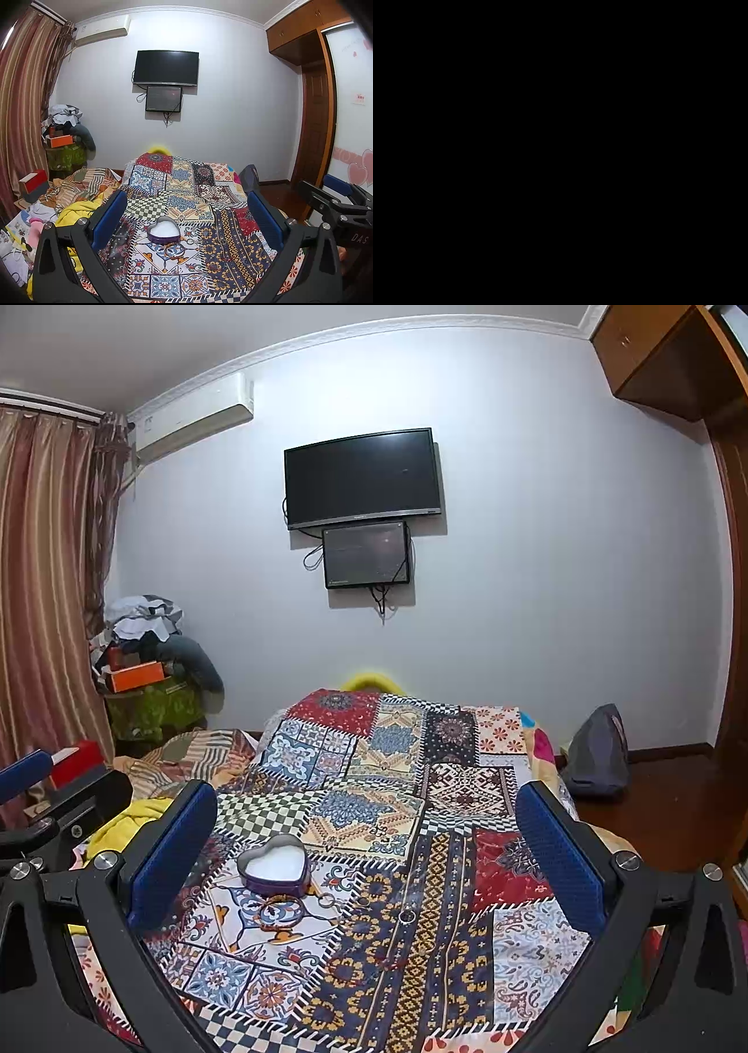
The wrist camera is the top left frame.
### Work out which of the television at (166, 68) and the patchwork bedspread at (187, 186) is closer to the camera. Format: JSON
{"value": "patchwork bedspread"}

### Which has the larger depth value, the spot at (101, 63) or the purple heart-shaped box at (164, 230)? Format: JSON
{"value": "spot at (101, 63)"}

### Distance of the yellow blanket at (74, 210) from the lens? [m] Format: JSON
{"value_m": 0.42}

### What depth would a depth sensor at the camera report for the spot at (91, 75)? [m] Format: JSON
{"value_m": 1.37}

